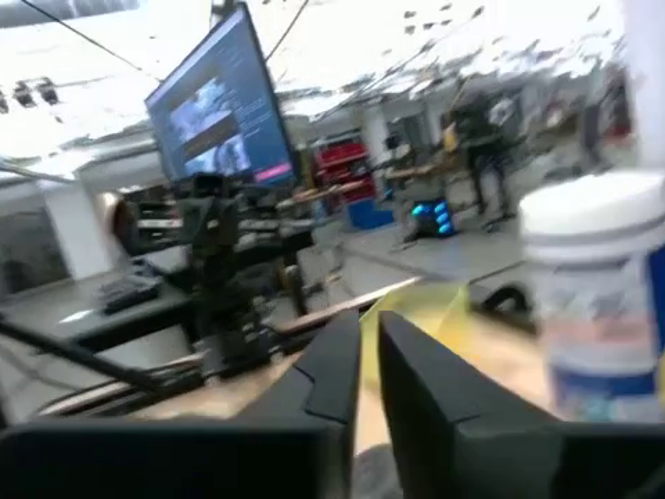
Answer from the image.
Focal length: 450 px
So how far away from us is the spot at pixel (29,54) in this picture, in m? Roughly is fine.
4.8 meters.
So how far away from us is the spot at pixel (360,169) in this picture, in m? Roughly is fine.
6.0 meters.
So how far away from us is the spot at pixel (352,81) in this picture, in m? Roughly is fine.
5.8 meters.
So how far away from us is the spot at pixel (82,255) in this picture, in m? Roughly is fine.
5.1 meters.
